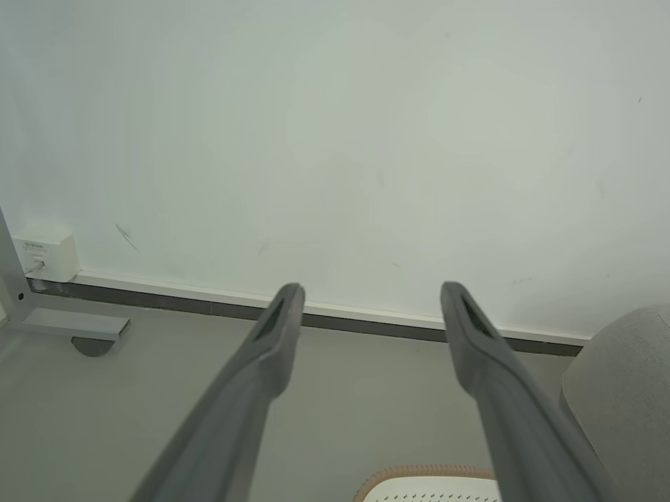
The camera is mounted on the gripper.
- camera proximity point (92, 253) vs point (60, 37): point (60, 37)
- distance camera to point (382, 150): 60.0 cm
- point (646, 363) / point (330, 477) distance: 51.0 cm
